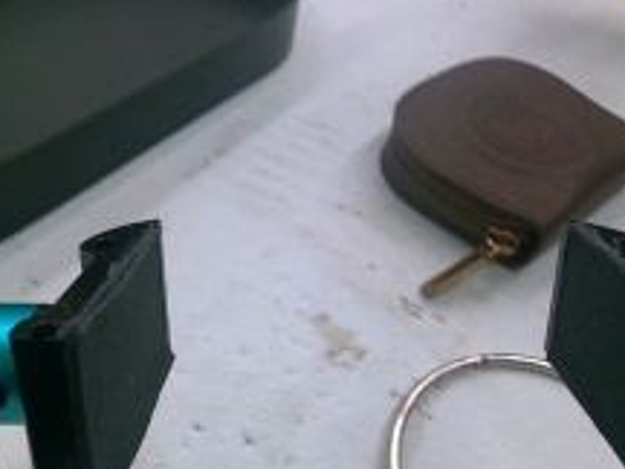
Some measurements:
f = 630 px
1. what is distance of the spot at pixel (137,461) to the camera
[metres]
0.158 metres
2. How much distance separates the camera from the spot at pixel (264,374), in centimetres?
18.3 centimetres
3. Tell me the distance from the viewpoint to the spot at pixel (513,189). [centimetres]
22.7 centimetres
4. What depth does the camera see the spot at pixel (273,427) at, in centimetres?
17.1 centimetres
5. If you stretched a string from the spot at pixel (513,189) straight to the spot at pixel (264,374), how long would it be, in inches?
4.4 inches
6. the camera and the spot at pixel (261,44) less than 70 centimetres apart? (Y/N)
Y
